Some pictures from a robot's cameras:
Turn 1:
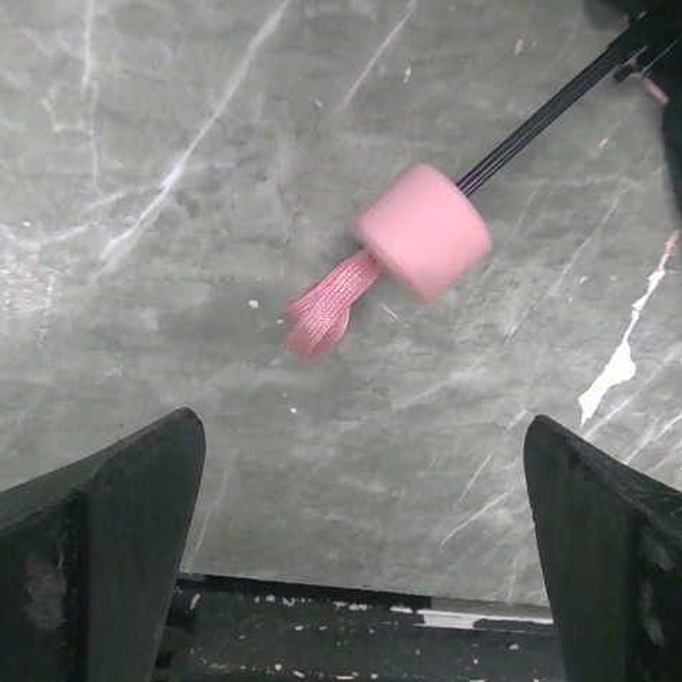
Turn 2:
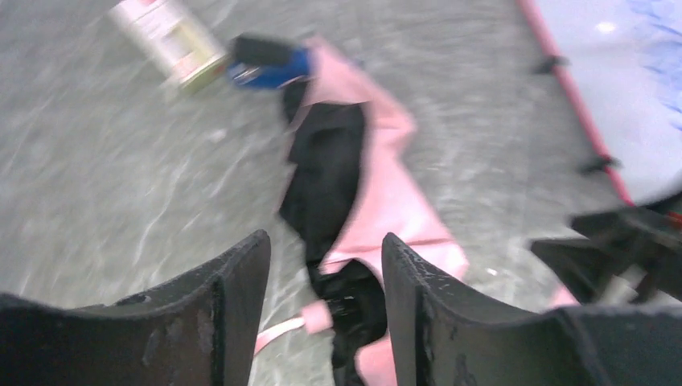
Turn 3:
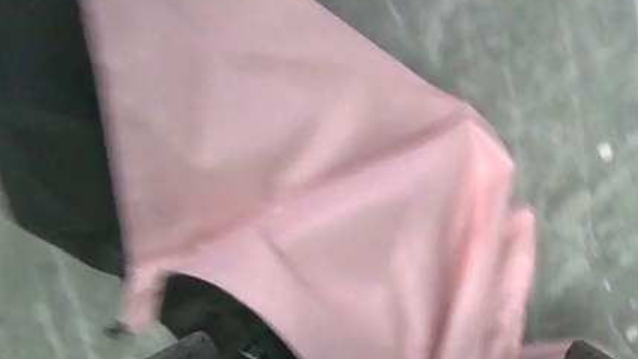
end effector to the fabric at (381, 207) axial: 6.2 cm
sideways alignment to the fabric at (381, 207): Left by 0.5 cm
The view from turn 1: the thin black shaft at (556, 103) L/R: Right
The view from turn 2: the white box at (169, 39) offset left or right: Left by 17.8 cm
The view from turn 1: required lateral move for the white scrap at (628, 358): Right
